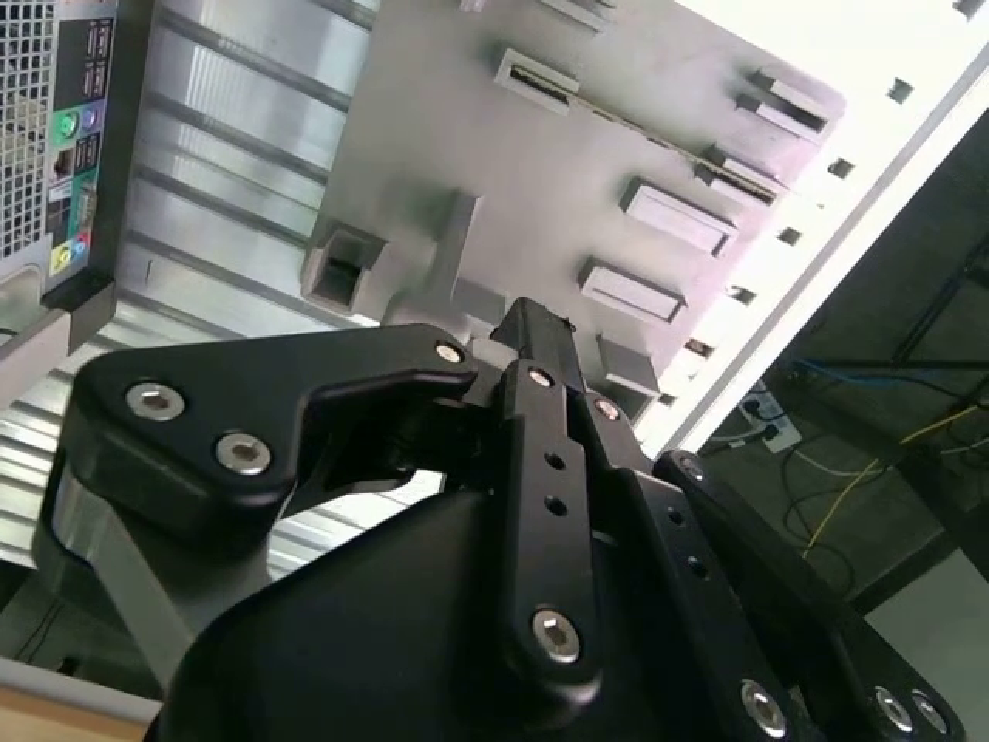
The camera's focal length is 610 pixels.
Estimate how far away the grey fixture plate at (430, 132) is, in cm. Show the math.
Real size ≈ 21.9 cm
Edge pixels: (350, 111), (765, 227)
Apparent size = √((765 − 350)² + (227 − 111)²) = 431 px
Distance from the camera = focal length × real size ÷ apparent size = 610 × 21.9 ÷ 431 = 31.0 cm
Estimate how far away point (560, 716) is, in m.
0.061
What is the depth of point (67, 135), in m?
0.270
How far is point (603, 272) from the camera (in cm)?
32.4
